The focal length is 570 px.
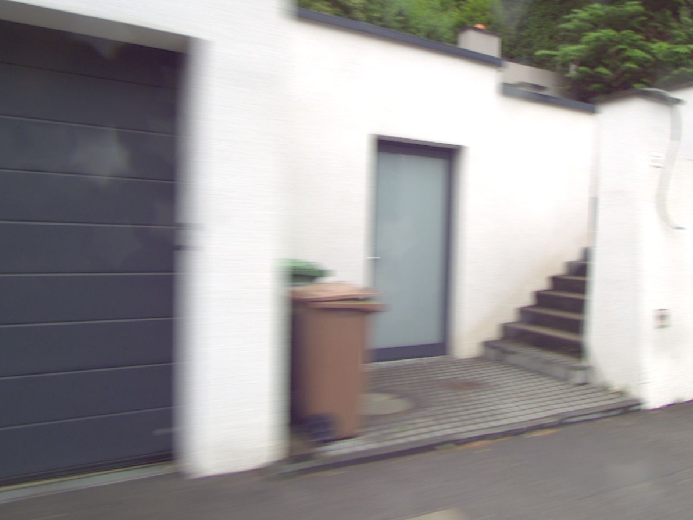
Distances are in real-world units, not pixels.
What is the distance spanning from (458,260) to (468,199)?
2.14ft

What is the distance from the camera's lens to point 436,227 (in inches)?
244

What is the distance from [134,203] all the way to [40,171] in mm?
458

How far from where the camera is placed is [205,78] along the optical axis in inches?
122

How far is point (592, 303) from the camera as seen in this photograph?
199 inches

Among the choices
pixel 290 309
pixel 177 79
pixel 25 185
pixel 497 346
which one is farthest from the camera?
pixel 497 346

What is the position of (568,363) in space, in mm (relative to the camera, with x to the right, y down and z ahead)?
(2089, 929, 5221)

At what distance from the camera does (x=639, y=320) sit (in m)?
4.70

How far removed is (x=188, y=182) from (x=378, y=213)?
118 inches

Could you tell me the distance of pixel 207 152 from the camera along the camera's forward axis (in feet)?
10.2

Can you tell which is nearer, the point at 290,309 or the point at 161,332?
the point at 161,332

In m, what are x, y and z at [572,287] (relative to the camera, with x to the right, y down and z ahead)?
(2.59, 0.30, 6.37)

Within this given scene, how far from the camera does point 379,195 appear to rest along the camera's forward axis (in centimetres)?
585

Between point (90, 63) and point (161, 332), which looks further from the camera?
point (161, 332)

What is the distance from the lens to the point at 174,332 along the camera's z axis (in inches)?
131

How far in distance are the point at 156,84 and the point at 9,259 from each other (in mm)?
1149

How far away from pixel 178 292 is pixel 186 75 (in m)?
1.11

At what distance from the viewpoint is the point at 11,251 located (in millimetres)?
3027

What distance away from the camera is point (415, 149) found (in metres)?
5.98

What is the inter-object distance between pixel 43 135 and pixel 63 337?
100 cm

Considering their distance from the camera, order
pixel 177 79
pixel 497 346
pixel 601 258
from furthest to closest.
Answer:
pixel 497 346
pixel 601 258
pixel 177 79

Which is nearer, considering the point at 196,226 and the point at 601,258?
the point at 196,226

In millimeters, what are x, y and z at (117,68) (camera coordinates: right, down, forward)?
(-1227, -993, 3212)
